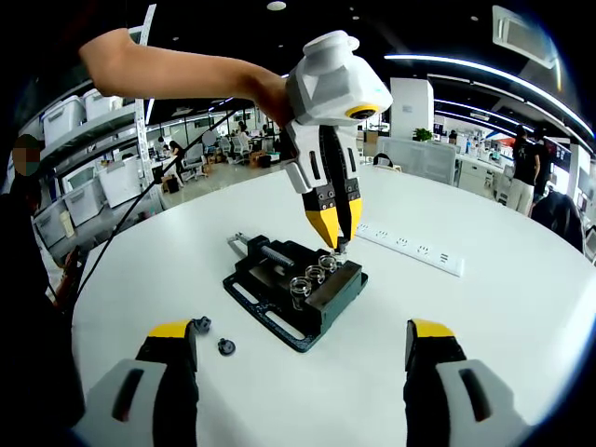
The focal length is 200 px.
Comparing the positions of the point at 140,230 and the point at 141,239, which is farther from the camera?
the point at 140,230

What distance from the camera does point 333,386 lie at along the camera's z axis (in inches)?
5.23

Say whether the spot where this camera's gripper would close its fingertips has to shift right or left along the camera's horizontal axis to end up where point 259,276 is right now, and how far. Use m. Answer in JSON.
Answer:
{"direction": "left", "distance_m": 0.056}

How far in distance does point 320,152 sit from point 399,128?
15.052 ft

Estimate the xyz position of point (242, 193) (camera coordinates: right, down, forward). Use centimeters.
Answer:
(-18.9, -12.1, 60.6)

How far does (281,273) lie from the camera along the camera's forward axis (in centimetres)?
23.4

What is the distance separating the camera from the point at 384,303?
0.214m

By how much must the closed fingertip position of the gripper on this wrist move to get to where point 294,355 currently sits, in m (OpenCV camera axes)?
(-0.011, 0.060, 0.039)

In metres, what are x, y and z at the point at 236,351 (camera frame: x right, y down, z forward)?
(-0.067, 0.124, 0.167)

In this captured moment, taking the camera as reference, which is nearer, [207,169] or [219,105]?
[207,169]

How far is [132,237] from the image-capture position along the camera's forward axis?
1.285 feet

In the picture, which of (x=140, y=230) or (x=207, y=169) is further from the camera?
(x=207, y=169)

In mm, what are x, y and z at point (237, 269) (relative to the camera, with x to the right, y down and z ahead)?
(-89, 54, 259)

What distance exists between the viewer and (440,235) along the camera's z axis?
33.3 cm

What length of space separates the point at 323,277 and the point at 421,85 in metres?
4.846

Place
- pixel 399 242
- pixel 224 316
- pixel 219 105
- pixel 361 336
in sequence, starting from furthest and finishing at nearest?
1. pixel 219 105
2. pixel 399 242
3. pixel 224 316
4. pixel 361 336

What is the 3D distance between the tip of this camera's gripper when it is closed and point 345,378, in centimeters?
8.2

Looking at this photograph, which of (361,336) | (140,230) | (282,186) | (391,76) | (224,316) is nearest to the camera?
(361,336)

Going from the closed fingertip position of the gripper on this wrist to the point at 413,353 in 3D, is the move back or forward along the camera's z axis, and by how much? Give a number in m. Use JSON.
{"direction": "back", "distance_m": 0.056}

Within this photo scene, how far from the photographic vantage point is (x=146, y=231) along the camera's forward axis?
417mm

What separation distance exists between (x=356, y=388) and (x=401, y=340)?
7.2 cm

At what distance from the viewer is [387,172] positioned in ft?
2.564

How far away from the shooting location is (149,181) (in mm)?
773

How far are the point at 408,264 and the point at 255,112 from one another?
6081mm

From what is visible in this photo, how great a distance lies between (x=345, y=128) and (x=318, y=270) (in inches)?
6.10

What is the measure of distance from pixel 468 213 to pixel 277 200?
565 mm

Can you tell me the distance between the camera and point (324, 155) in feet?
0.602
